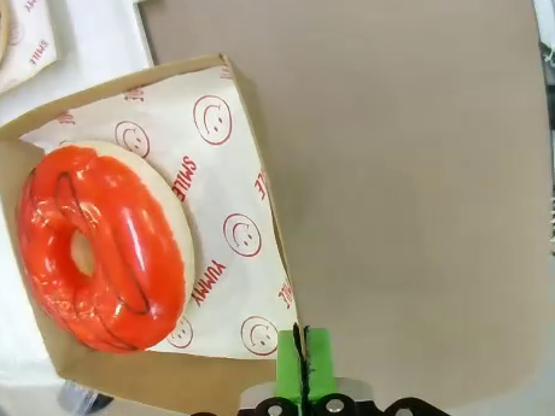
**Compared with the brown cardboard box @ (141, 376), is the spot at pixel (462, 187) farther from the camera? Answer yes or no.**
Yes.

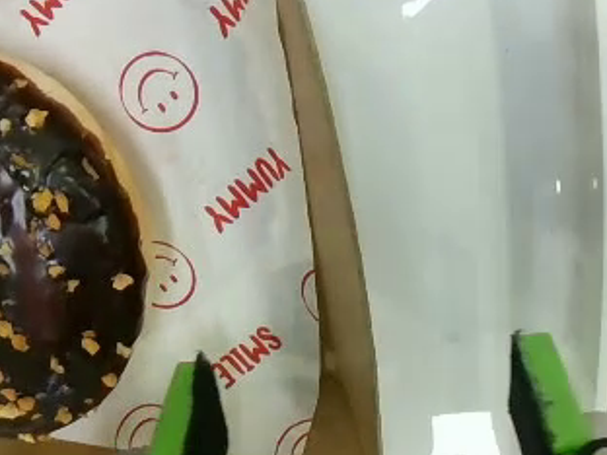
**Compared with the spot at pixel (481, 18), is the spot at pixel (386, 397) farther from the camera? Answer yes or no.**
Yes.

